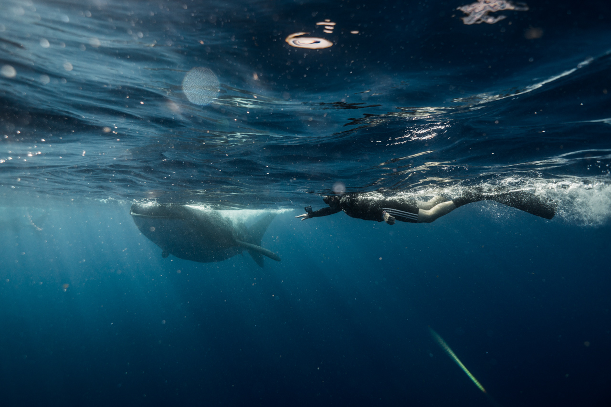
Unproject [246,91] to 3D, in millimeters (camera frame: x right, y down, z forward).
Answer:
(-1239, -2329, 5602)

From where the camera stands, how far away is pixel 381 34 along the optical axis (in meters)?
4.06

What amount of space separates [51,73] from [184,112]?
7.89 ft

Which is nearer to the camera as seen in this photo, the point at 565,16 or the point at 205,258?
the point at 565,16

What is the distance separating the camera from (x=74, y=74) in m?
5.18

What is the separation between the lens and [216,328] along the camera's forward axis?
3962cm

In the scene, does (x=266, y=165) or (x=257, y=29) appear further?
(x=266, y=165)

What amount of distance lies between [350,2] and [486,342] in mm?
59603

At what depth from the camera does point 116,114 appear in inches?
267

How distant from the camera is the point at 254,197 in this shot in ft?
61.0

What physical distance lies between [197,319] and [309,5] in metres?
50.0

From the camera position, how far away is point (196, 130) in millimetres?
7582

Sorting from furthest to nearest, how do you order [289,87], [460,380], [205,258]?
[460,380] → [205,258] → [289,87]

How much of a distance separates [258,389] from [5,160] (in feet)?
70.7

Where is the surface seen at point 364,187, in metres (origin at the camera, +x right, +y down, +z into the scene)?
(3.11, -0.82, 14.05)

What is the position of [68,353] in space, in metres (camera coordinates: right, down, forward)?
(-26.34, 16.74, 29.92)

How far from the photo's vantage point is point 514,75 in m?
4.92

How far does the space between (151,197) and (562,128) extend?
21.1 metres

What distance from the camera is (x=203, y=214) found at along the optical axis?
15609 mm

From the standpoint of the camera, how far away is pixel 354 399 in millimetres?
20297

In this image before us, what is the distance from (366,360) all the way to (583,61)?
107 feet

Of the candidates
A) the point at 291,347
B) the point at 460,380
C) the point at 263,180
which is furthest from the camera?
the point at 291,347

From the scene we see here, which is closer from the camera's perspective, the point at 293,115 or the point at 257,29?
the point at 257,29
